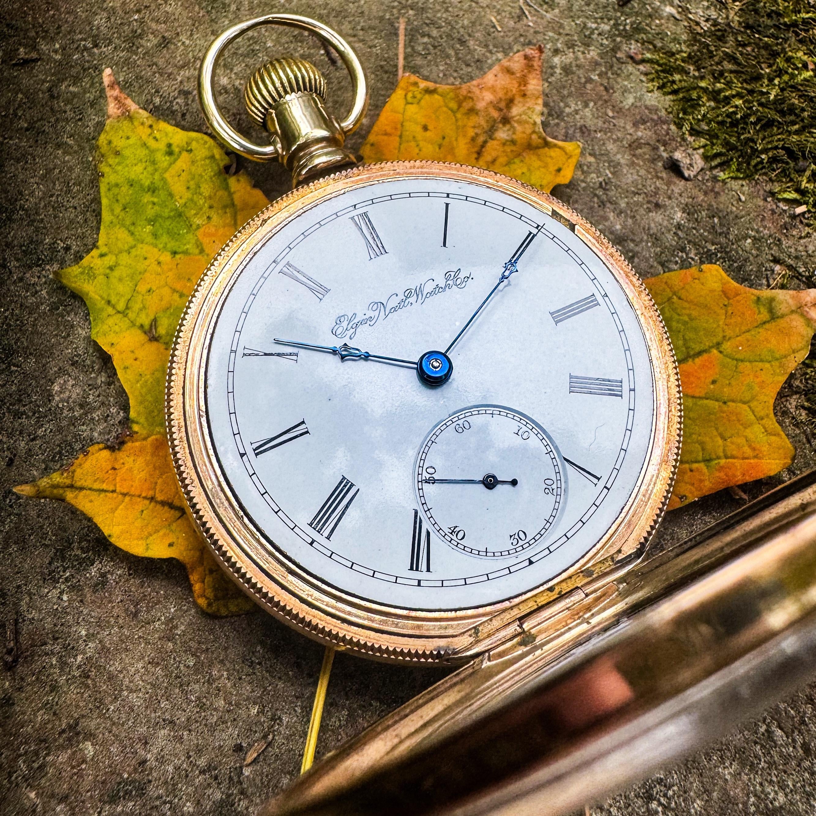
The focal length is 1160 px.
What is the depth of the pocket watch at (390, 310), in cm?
11.7
